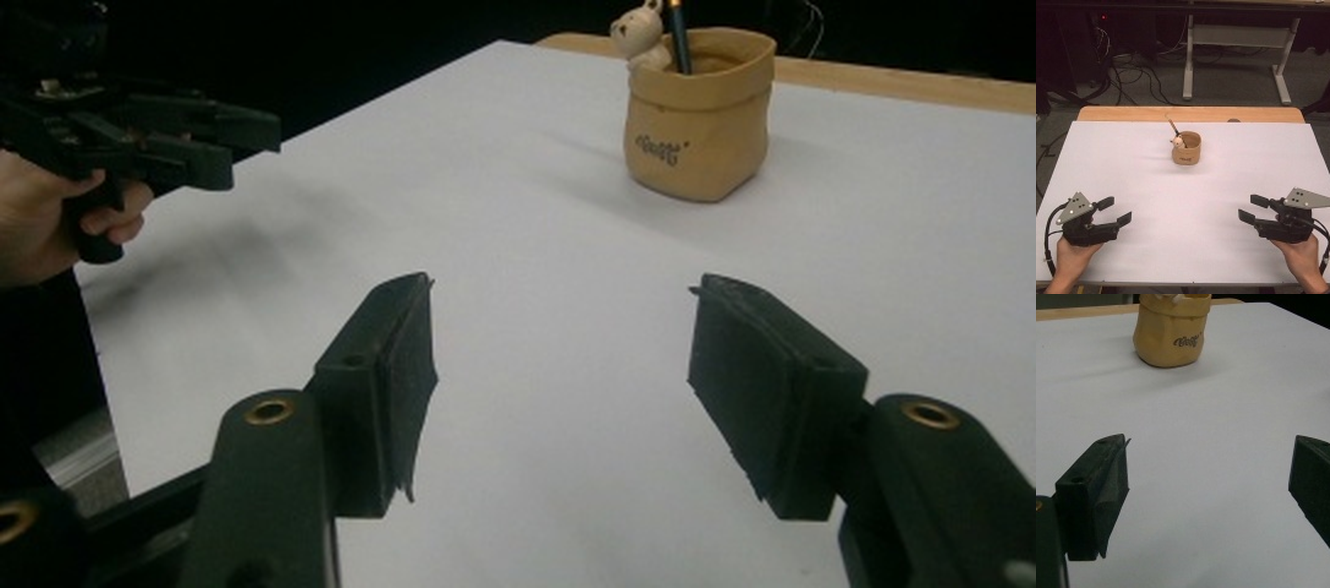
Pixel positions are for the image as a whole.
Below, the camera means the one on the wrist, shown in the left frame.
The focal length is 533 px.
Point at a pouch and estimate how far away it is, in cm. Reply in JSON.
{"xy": [700, 114], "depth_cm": 28.1}
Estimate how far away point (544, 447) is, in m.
0.216
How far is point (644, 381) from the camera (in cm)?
23.0
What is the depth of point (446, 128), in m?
0.483
